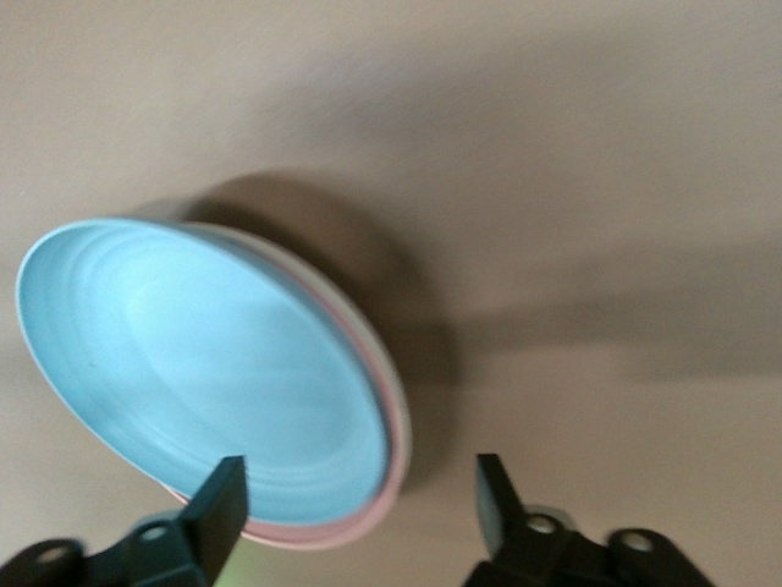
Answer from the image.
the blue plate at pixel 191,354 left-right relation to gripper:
left
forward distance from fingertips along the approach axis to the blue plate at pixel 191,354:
3.9 inches
